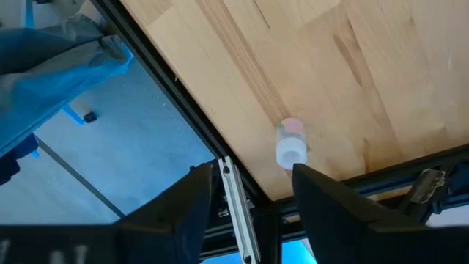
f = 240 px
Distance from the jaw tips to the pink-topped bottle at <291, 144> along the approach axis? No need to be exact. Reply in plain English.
The pink-topped bottle at <291, 144> lies ahead of the gripper tips, along the gripper axis, by 131 millimetres.
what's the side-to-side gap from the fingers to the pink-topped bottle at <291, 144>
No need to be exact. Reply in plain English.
To line the gripper up with the pink-topped bottle at <291, 144>, it needs to move 51 millimetres to the right.
